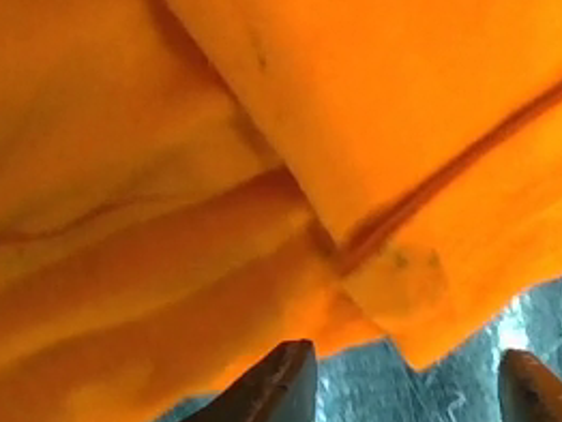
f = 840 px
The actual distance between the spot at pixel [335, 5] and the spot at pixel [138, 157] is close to 4 cm.
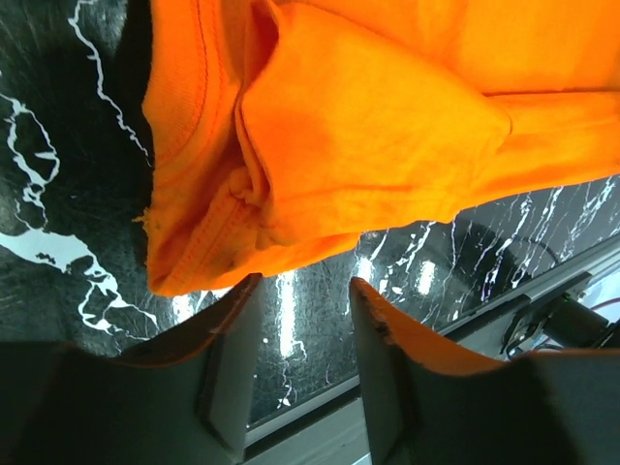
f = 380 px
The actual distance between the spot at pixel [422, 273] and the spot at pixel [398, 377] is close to 24 cm.
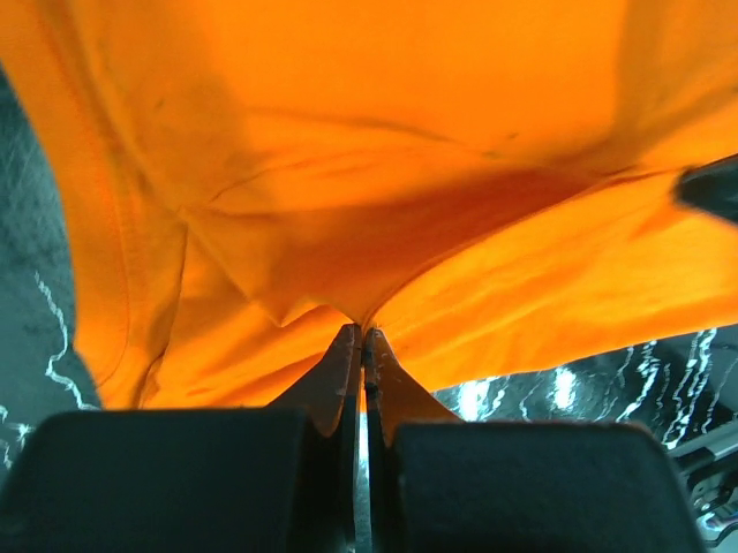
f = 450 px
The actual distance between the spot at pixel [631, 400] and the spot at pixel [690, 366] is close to 5 cm.
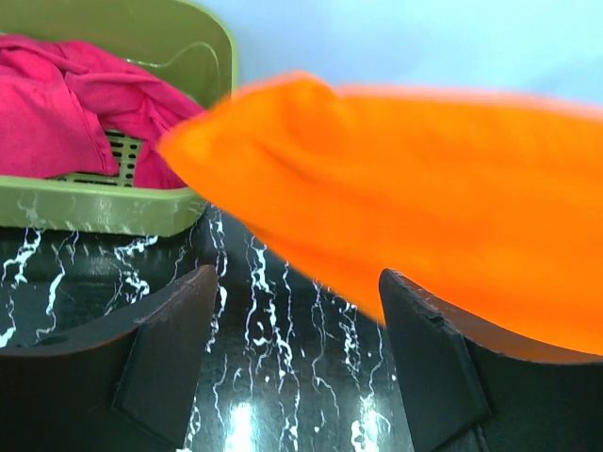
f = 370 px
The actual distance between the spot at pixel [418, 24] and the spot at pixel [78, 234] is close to 53 cm.
